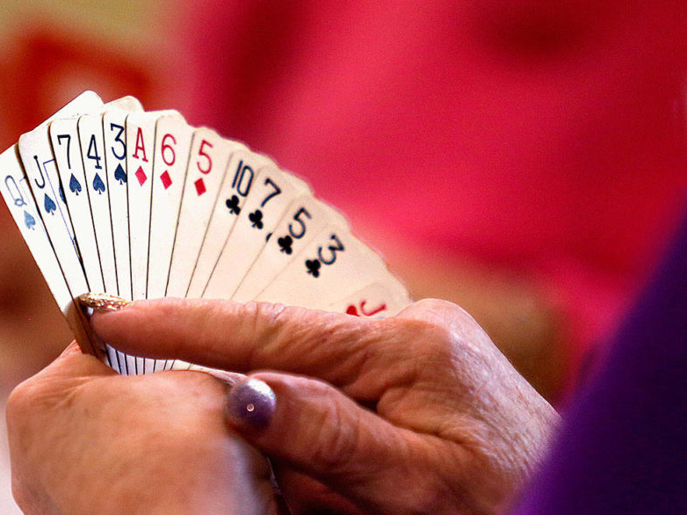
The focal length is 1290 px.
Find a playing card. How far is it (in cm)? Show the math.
Position in the image: (82, 199)
Opposite edges: (79, 116), (117, 370)
Size in the image = √((117 − 79)² + (370 − 116)²) = 257 px
Actual size ≈ 7.0 cm
Depth = focal length × actual size / size in the image = 1290 × 7.0 / 257 = 35.1 cm
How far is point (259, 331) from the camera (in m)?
0.322
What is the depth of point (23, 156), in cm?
34.0
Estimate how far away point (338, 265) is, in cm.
38.7
